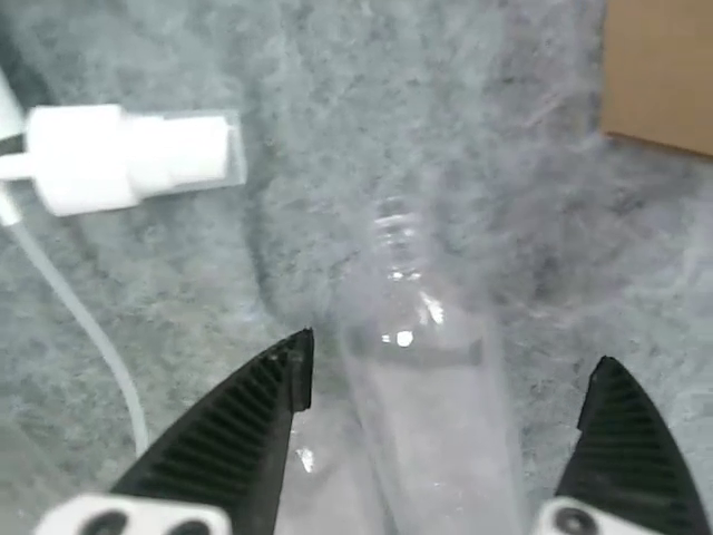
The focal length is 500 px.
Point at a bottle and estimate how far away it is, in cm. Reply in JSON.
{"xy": [421, 351], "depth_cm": 16.6}
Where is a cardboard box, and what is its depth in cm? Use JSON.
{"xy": [657, 99], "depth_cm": 11.9}
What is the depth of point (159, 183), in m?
0.123
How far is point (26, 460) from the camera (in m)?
0.157
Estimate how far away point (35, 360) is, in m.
0.147
